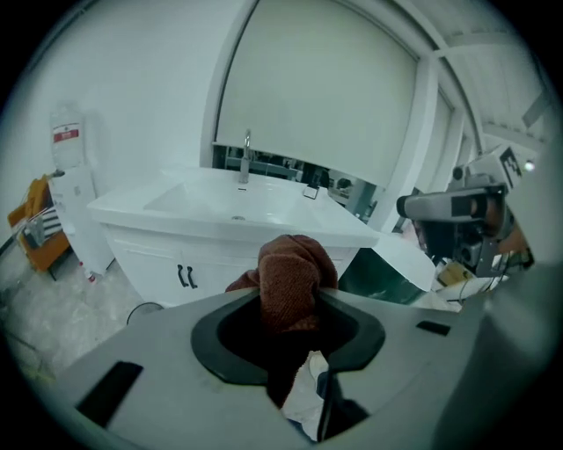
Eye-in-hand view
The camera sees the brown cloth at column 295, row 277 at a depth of 8.7 cm.
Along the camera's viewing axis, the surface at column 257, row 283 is 9.5 cm out.
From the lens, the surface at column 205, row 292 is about 48.1 cm away.
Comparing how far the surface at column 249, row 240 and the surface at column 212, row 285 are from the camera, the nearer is the surface at column 249, row 240.
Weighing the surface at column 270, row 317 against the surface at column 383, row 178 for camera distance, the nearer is the surface at column 270, row 317.
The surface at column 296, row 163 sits 101.6 cm from the camera.
